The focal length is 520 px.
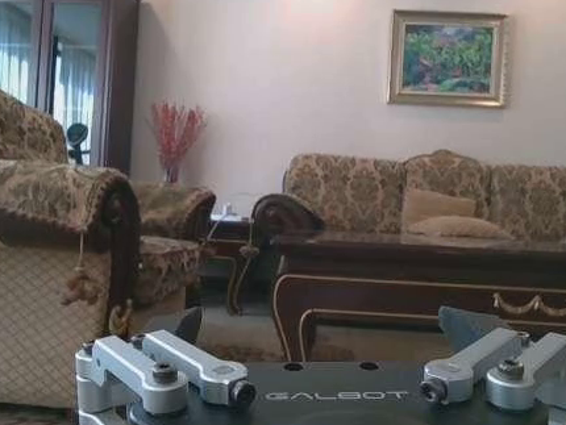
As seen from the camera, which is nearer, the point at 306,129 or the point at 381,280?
the point at 381,280

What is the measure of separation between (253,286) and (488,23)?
2.394 m

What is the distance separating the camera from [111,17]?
3290 mm

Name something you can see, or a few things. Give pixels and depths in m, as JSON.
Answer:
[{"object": "table", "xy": [488, 273], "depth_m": 1.420}]

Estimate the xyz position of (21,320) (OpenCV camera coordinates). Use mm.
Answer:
(-680, 281, 1366)

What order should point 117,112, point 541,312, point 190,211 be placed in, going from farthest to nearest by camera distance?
point 117,112
point 190,211
point 541,312

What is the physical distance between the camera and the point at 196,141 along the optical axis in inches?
144.12

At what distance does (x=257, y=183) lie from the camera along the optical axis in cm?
361.8

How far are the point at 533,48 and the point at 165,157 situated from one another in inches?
103.16

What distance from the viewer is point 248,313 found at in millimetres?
2876

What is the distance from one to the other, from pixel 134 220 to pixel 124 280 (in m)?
0.169

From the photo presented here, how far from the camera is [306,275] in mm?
1459

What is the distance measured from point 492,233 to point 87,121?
2.540 meters

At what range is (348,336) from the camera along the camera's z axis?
2474 mm

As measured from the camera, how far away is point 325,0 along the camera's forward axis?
3.595 m

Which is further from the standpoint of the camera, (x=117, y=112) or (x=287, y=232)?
(x=117, y=112)

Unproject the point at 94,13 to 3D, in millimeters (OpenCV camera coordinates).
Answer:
(-1213, -1277, 3313)

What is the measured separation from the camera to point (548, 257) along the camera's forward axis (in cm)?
138.3
